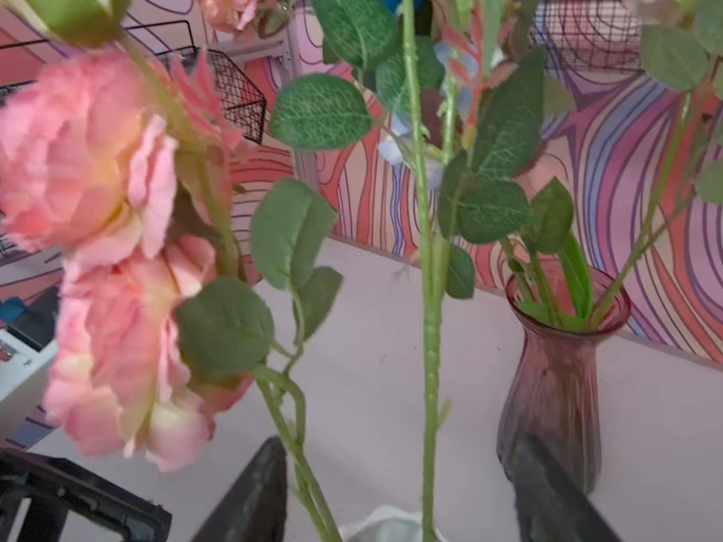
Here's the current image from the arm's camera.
Compared with the spot now at the image centre, does the vase seen at (551, 409) slip out of the picture later or earlier when the camera turns left?
[A] earlier [B] later
Answer: [A] earlier
If the column index for the vase seen at (551, 409) were accidentally copied from the stem seen at (268, 378), would it be too large or too small, with columns numbered left to right?
[A] too large [B] too small
Answer: [B] too small
If someone wrongly assumed the stem seen at (268, 378) and the vase seen at (551, 409) were equally far from the camera, would they underestimate or overestimate how big the stem seen at (268, 378) is compared with the vase seen at (551, 409)?
[A] overestimate [B] underestimate
Answer: [A] overestimate
Suppose someone nudged the stem seen at (268, 378) closer to the gripper. In the camera's view, would it shift left or right?
[A] right [B] left
Answer: [A] right
